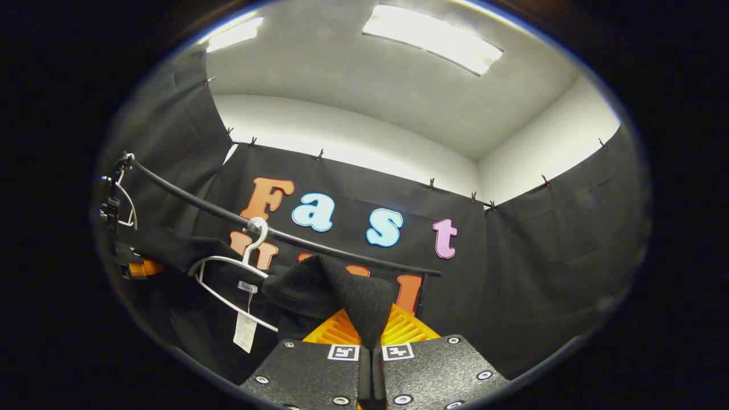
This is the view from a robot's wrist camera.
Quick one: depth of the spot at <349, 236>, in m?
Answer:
About 0.963 m.
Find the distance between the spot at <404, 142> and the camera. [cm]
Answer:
211.0 cm or so.
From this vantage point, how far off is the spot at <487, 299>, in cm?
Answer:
Approximately 82.9 cm.
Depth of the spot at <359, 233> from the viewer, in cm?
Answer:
The spot at <359, 233> sits about 97.7 cm away.
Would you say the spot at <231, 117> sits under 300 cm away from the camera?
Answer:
yes
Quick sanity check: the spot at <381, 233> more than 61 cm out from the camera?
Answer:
yes
